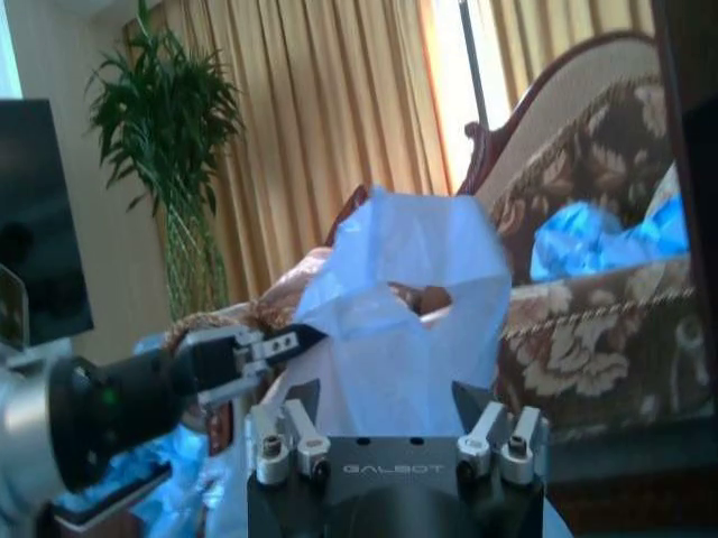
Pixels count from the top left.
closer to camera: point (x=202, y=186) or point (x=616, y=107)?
point (x=616, y=107)
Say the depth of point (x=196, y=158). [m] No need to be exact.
2.0 meters
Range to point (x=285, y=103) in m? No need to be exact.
2.5 meters
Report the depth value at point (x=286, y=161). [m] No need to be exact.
2.6 meters
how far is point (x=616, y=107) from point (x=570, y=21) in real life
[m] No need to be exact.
1.1 meters
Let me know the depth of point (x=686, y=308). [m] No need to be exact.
0.7 meters
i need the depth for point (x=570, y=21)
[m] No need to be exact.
2.1 meters
